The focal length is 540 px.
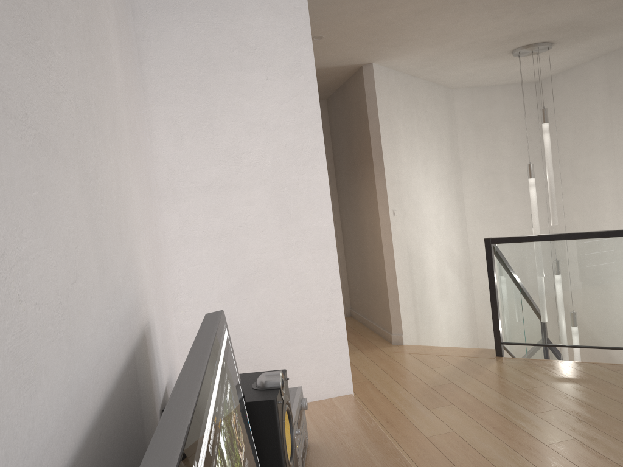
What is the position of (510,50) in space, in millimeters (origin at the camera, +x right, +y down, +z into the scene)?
(1925, -1772, 5230)

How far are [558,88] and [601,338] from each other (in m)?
3.86

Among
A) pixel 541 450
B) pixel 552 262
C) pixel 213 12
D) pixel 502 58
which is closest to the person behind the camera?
pixel 213 12

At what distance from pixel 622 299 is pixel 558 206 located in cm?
333

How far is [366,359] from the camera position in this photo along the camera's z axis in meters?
4.90

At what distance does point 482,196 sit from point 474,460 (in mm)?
4717

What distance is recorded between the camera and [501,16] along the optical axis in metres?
4.09

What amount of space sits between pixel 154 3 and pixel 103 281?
140 cm

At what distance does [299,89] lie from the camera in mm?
1921

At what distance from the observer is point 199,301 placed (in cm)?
188

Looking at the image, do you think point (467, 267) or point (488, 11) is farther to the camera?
point (467, 267)

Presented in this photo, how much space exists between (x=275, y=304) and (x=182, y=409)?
140 centimetres

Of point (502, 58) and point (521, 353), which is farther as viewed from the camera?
point (502, 58)

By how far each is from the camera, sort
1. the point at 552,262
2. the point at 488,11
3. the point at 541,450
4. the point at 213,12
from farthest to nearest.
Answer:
the point at 552,262 > the point at 488,11 > the point at 541,450 > the point at 213,12

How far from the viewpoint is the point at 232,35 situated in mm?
1869

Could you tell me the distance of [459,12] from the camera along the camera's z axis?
12.7 ft

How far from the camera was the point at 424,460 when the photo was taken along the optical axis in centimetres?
295

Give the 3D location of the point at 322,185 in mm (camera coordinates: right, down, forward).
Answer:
(38, -175, 1949)

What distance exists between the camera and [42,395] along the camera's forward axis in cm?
42

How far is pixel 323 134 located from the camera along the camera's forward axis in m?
6.62

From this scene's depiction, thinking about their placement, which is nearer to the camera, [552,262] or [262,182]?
[262,182]

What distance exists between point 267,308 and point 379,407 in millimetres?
2155

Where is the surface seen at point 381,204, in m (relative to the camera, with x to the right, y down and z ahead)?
(0.67, -0.28, 5.18)
